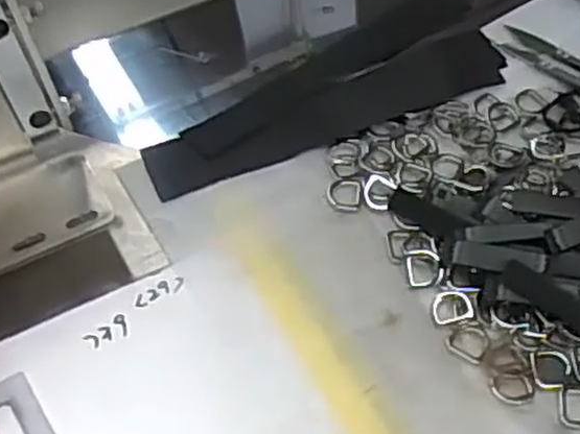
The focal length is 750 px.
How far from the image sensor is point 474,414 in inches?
12.17

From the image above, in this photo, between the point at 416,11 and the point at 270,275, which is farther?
the point at 416,11

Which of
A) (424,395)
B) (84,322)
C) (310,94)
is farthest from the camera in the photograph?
(310,94)

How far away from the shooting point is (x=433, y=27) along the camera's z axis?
463 mm

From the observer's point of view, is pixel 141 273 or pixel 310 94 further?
pixel 310 94

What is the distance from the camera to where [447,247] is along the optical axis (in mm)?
346

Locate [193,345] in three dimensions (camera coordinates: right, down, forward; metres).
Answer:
(-0.044, 0.059, 0.343)

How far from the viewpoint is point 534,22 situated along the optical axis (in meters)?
0.454

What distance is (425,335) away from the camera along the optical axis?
0.333 m

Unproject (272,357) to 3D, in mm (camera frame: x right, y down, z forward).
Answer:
(-8, 63, 333)

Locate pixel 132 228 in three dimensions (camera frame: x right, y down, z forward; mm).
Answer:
(-78, 7, 381)

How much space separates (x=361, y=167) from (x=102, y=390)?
0.171 m

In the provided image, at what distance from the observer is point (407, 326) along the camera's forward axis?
33.7 cm

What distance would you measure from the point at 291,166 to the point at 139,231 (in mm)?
85

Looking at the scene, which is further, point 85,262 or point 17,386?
point 85,262

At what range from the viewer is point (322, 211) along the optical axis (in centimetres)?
38.1

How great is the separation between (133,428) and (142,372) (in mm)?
27

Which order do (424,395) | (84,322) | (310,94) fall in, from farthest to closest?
(310,94) → (84,322) → (424,395)

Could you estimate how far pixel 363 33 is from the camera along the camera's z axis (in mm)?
464

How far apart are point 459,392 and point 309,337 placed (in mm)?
71

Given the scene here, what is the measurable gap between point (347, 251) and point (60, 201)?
0.140m

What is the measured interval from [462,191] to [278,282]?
0.340 ft

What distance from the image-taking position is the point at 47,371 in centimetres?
33.6
